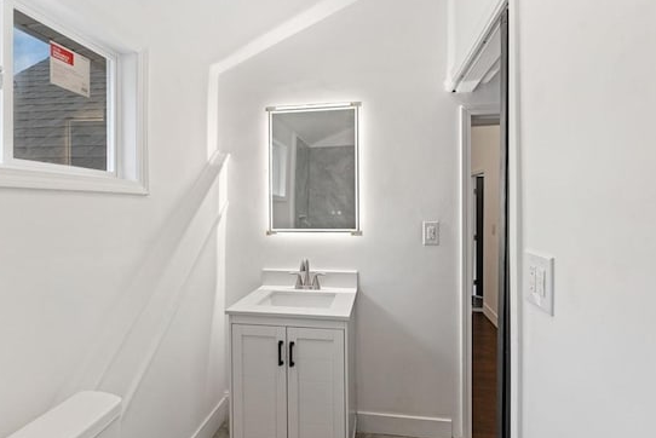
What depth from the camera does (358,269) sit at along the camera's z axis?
84.8 inches

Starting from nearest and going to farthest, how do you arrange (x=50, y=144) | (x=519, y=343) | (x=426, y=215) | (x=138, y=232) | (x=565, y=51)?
(x=565, y=51) < (x=519, y=343) < (x=50, y=144) < (x=138, y=232) < (x=426, y=215)

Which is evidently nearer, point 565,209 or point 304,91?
point 565,209

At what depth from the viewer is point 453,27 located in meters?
1.87

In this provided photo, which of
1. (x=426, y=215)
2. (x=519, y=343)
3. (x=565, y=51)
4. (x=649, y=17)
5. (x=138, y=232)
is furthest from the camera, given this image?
(x=426, y=215)

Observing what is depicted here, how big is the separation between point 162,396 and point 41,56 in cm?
153

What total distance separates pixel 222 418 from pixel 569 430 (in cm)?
212

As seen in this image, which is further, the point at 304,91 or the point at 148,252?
the point at 304,91

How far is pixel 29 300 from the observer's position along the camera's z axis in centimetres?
105

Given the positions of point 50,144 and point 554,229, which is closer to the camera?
point 554,229

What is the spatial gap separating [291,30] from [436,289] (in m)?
1.91

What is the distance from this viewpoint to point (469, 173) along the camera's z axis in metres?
2.00

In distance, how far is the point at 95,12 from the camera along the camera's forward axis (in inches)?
49.0

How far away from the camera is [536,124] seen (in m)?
0.84

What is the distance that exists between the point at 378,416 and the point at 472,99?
2.04 metres

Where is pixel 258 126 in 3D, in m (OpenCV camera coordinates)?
(-0.47, -0.63, 2.25)

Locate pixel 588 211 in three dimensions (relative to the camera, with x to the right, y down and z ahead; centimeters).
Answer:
(51, -2, 64)

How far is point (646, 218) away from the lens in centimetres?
50

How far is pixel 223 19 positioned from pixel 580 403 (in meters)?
2.22

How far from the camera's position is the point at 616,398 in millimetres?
576

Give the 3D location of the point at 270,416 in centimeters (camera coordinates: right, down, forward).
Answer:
(-29, 101, 177)

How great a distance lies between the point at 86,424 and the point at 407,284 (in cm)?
163

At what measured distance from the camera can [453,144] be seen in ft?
6.60
